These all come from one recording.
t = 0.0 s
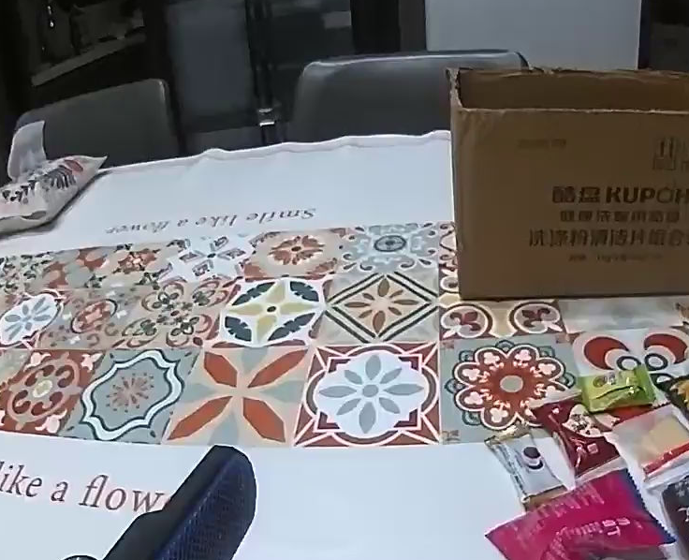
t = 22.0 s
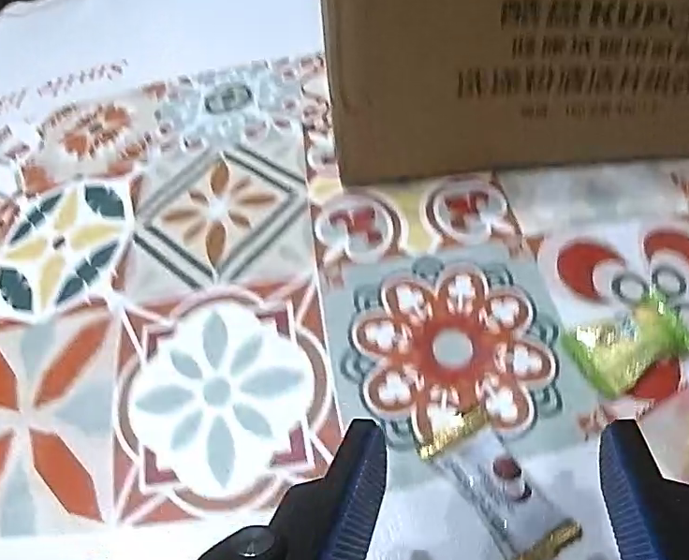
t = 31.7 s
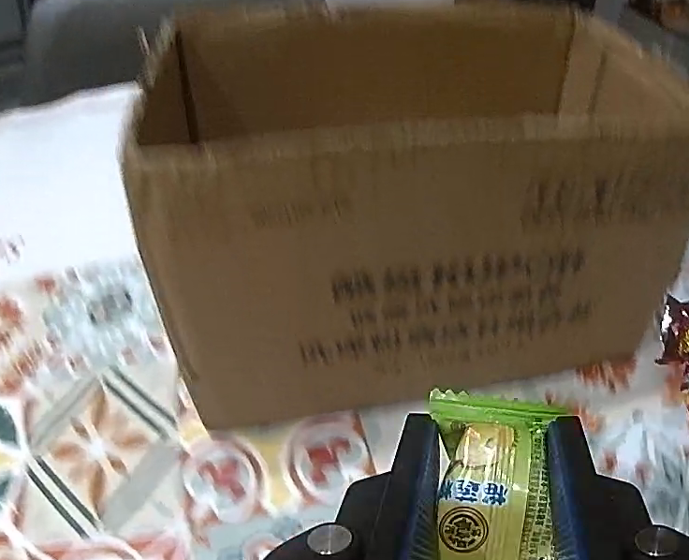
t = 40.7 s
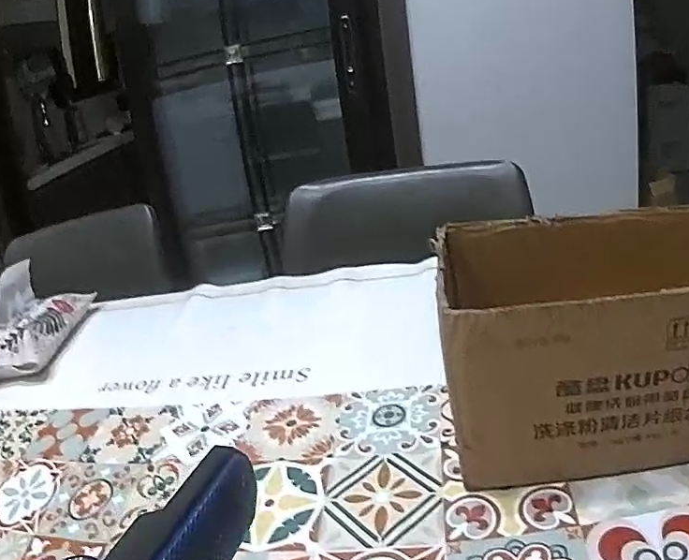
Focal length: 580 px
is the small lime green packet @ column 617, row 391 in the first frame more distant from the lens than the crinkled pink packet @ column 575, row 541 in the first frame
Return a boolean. True
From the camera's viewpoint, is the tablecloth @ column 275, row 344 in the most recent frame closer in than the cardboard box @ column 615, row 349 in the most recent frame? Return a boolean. False
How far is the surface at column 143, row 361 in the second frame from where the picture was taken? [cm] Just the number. 22.7
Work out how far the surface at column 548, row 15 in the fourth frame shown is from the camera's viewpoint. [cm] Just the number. 130.4
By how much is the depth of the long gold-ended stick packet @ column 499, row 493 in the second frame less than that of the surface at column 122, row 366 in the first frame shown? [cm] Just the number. 27.1
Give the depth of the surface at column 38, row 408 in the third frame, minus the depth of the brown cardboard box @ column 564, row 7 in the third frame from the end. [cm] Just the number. 8.9
